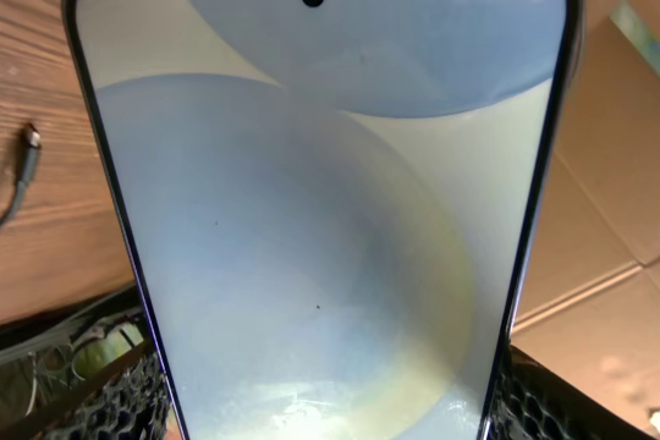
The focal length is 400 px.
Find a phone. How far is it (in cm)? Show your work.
Pixel: (324, 128)
Opposite edges: (120, 220), (533, 220)
Size in the image = 533 - 120 = 413 px
Real size ≈ 7.6 cm
Depth = focal length × real size / size in the image = 400 × 7.6 / 413 = 7.4 cm
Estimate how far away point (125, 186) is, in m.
0.072
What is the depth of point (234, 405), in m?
0.093
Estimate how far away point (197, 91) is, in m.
0.065
